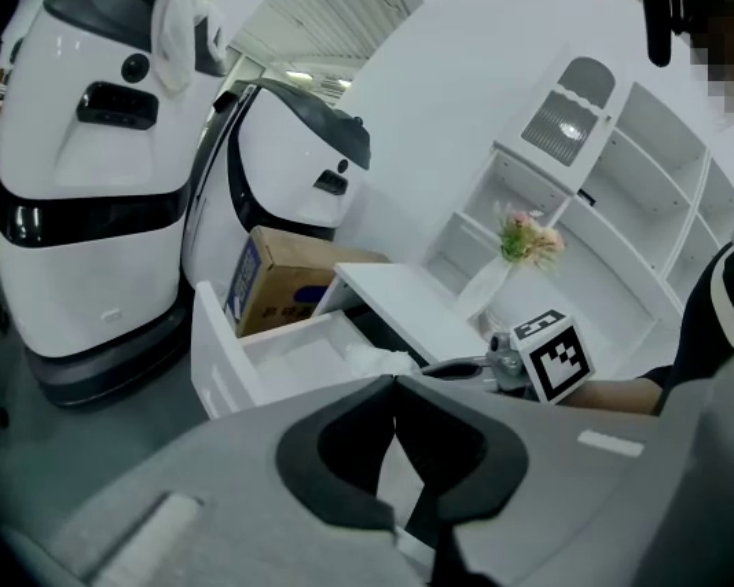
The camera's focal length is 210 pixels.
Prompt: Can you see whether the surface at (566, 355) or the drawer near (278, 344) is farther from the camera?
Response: That would be the drawer near (278, 344).

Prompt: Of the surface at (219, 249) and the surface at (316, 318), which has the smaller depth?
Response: Should be the surface at (316, 318).

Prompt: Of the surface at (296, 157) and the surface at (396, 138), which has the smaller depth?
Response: The surface at (296, 157) is nearer the lens.

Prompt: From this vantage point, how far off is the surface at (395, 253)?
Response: Its depth is about 101.8 cm.

